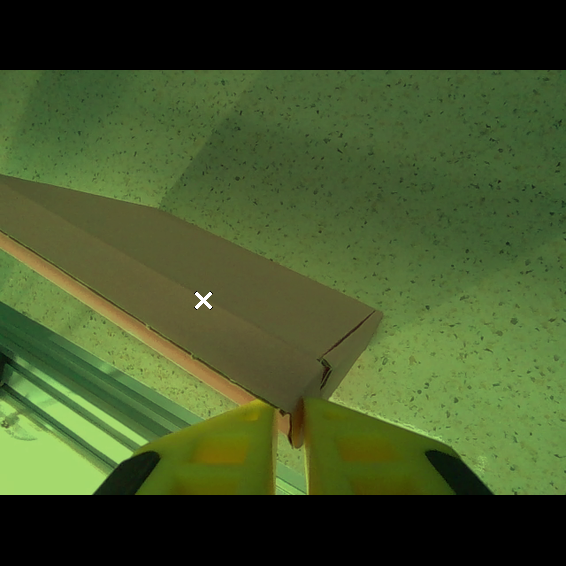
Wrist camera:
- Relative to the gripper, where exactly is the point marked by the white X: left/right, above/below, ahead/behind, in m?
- left by 0.028 metres / up by 0.018 metres / forward by 0.031 metres
